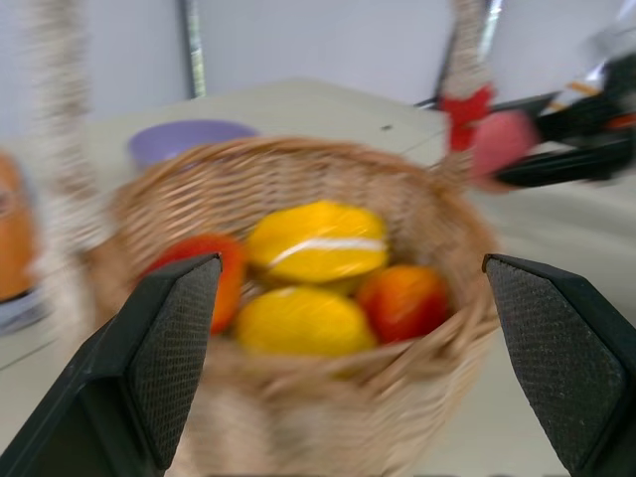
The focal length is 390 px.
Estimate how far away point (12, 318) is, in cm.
25.2
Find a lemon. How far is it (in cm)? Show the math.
Location: (294, 320)
Edge pixels: (237, 317), (367, 324)
Apparent size = sqrt((367 - 237)**2 + (324 - 317)**2) = 130 px
True size ~ 7.1 cm
Distance from the camera = focal length * true size / apparent size = 390 * 7.1 / 130 = 21.3 cm
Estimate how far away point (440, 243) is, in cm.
23.4
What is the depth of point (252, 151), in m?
0.27
